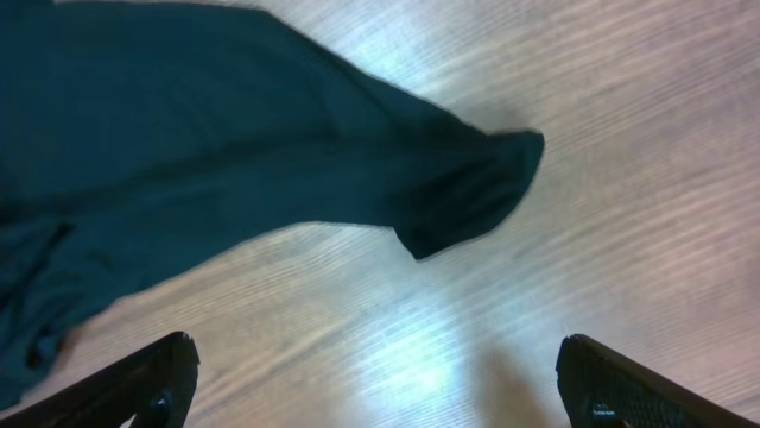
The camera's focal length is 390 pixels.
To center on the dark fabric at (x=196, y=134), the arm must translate left.
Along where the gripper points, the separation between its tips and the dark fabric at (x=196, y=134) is 25.8cm.
